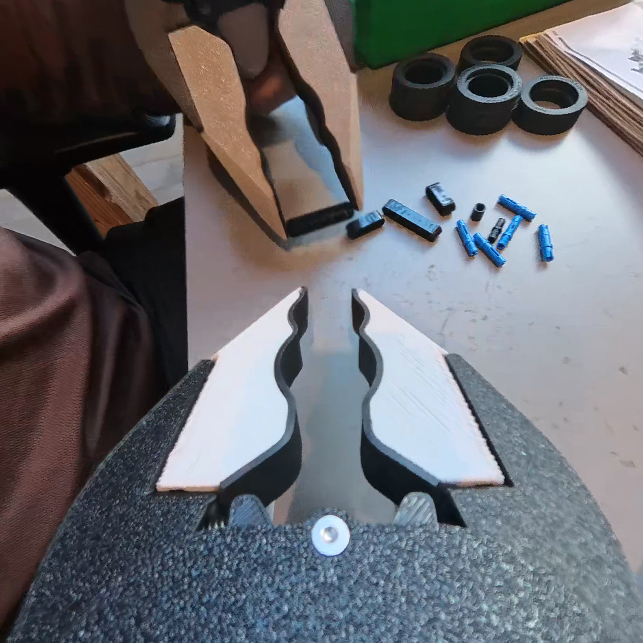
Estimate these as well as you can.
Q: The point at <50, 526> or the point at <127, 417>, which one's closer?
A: That would be the point at <50, 526>.
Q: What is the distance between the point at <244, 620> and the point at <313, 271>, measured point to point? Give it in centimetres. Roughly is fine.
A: Close to 17 cm.
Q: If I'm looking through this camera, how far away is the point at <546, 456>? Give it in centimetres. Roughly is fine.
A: Estimated at 7 cm.
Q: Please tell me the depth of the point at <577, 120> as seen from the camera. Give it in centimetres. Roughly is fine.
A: It's roughly 22 cm from the lens.
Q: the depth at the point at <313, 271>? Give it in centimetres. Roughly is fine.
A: Around 20 cm.
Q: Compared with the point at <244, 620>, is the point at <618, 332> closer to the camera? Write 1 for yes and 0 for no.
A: 0
